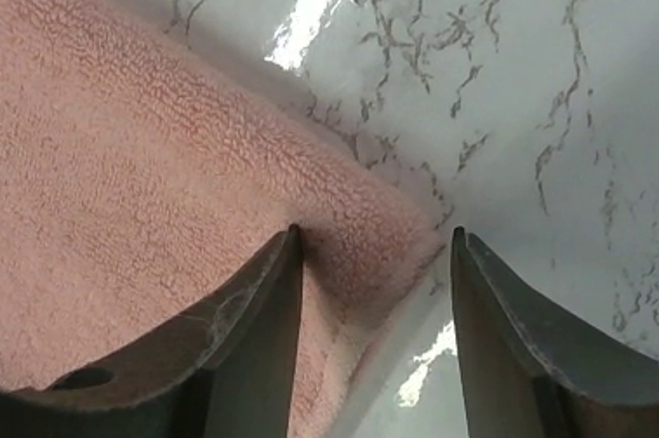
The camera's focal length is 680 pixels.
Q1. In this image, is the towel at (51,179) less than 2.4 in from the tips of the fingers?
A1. No

